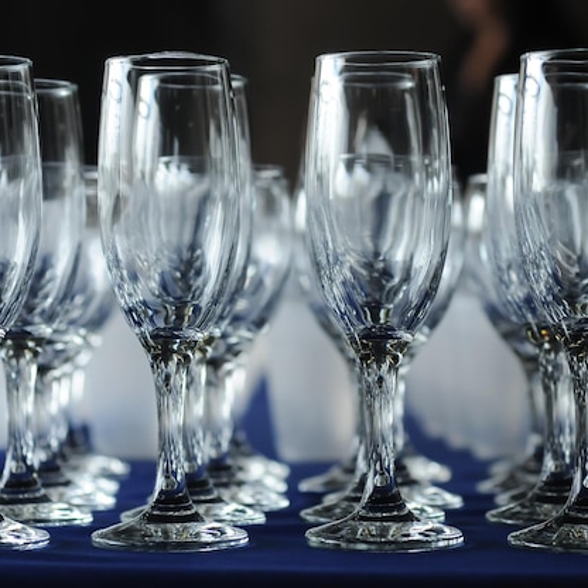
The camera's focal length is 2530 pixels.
<question>How long is it, the glass stem at column 171, row 428?</question>
<answer>I make the glass stem at column 171, row 428 about 7.4 cm.</answer>
<question>Depth reading at the glass rim at column 587, row 55?</question>
<answer>Roughly 101.4 cm from the viewpoint.</answer>
<question>What's the depth of the wine glass at column 584, row 252 in this frame?</question>
<answer>It's roughly 100.0 cm from the lens.</answer>
